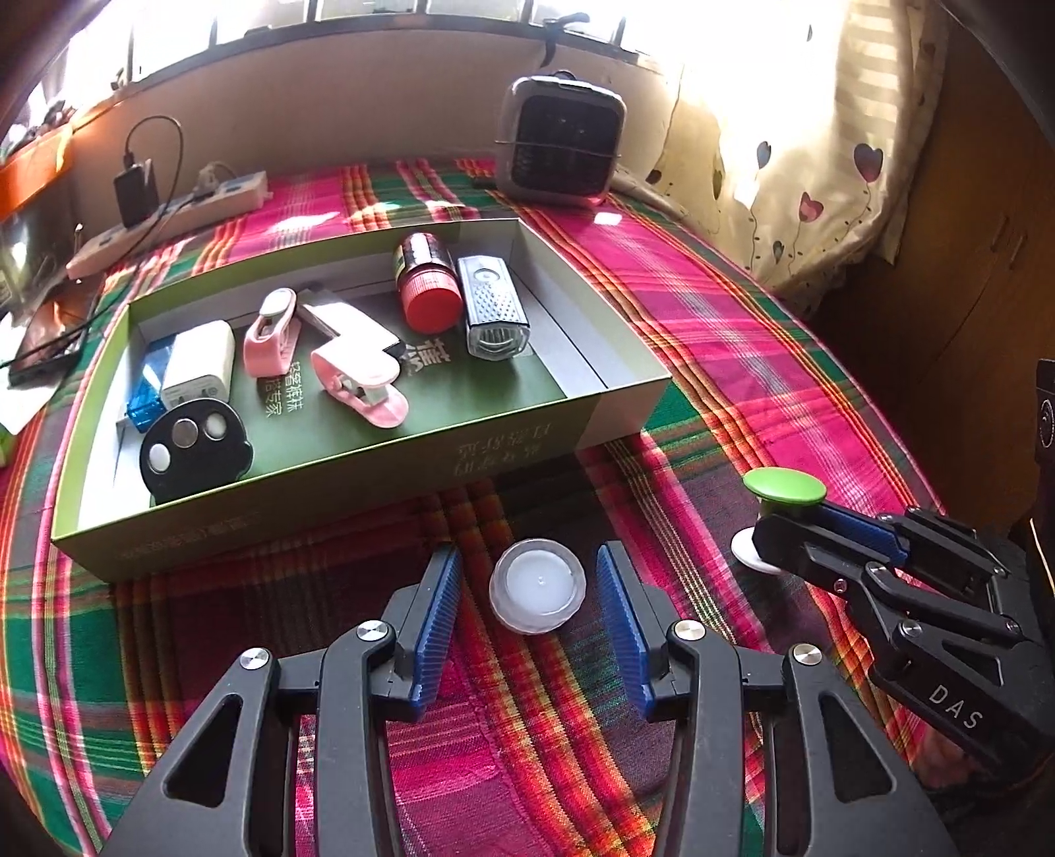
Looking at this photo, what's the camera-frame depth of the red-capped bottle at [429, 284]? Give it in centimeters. 16.8
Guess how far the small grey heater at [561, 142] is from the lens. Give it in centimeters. 29.3
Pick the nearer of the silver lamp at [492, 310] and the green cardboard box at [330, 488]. green cardboard box
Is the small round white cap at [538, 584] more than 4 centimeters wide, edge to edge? no
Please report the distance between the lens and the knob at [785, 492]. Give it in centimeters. 11.6
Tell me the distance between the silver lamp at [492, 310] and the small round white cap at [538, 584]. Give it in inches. 4.6
